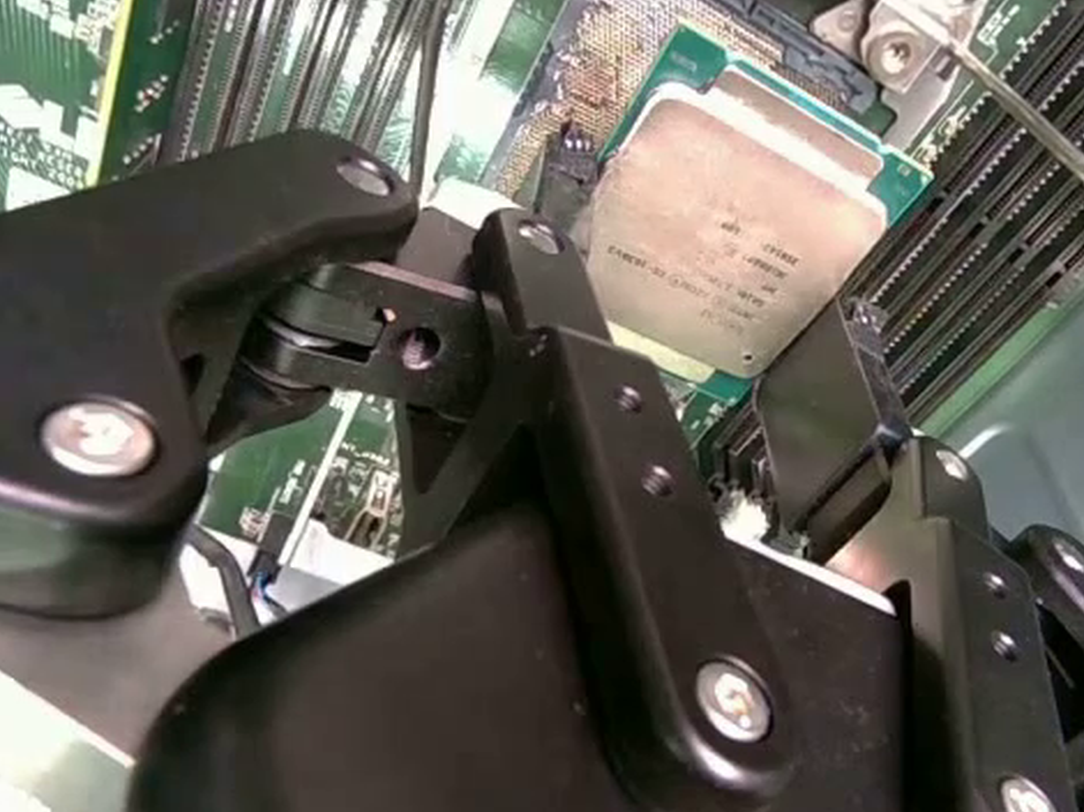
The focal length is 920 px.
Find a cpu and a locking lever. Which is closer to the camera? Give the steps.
Cpu: pixel (739, 229), depth ≈ 14.5 cm
Locking lever: pixel (1066, 144), depth ≈ 11.6 cm
Comparison: 11.6 < 14.5
Closer: locking lever
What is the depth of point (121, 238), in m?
0.078
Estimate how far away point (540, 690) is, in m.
0.068
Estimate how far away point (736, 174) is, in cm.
13.9
